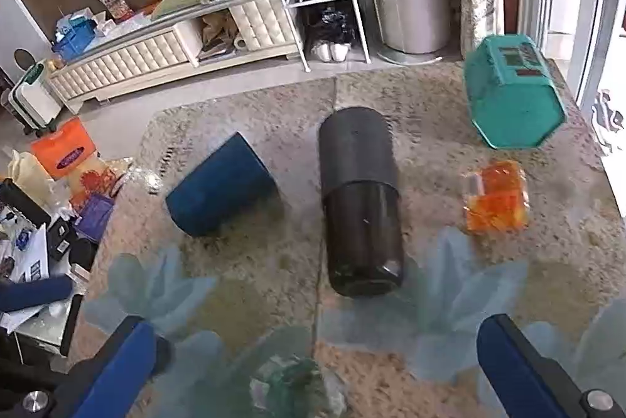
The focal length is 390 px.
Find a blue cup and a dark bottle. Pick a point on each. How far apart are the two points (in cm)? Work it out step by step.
Blue cup: at (233, 178), depth ≈ 40.2 cm
Dark bottle: at (365, 258), depth ≈ 30.9 cm
Offset in the image plane ≈ 14.7 cm
Depth offset = 40.2 − 30.9 = 9.3 cm
Total distance = √(offset in the image plane² + depth offset²) = √(14.7² + 9.3²) = 17.4 cm
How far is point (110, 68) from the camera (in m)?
2.01
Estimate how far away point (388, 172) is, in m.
0.35
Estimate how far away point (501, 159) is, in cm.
39.5
